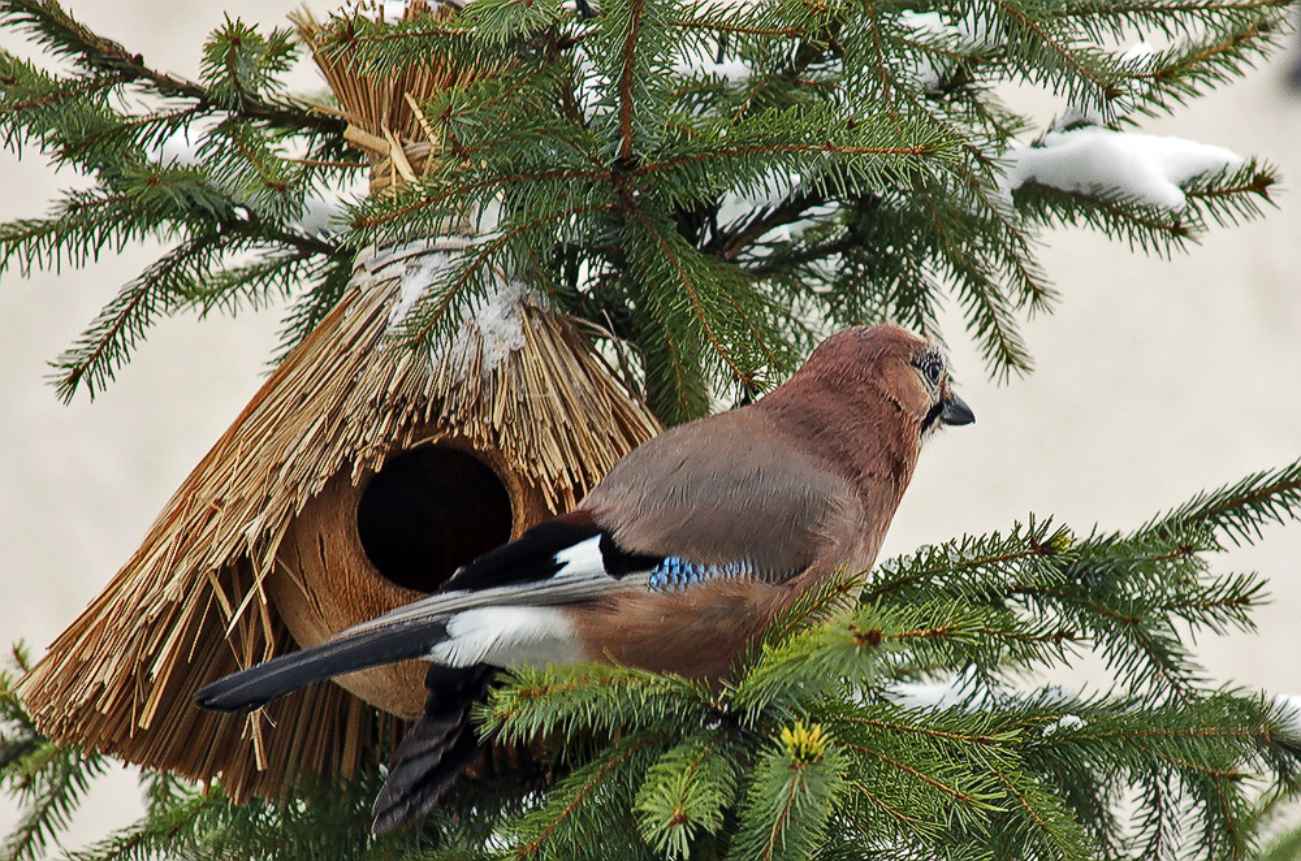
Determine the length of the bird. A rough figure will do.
0.32 m

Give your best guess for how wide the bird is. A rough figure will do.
0.09 m

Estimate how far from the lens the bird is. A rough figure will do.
0.83 m

